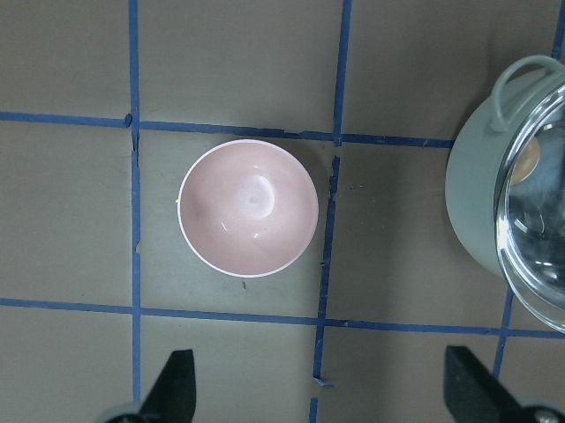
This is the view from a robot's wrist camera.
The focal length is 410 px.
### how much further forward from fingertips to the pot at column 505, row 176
about 0.210 m

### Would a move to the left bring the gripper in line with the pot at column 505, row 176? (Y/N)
N

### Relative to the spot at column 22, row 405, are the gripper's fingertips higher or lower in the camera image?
higher

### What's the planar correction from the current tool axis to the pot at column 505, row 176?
0.180 m to the right and 0.066 m up

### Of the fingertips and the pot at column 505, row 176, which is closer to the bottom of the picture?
the fingertips

